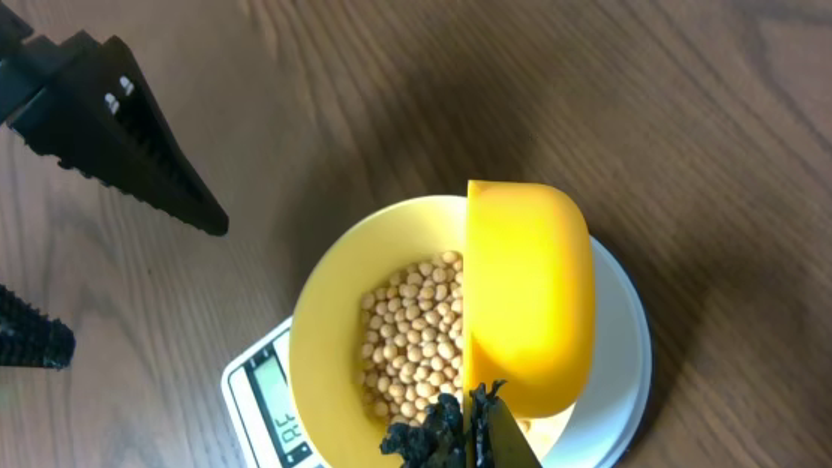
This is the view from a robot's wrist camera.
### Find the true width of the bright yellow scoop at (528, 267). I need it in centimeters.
3.2 centimeters

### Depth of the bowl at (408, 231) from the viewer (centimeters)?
21.3 centimeters

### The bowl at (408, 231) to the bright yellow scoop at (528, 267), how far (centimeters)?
10.5 centimeters

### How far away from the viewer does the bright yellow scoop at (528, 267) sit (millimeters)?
116 millimeters

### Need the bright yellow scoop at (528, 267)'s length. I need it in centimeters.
5.9 centimeters

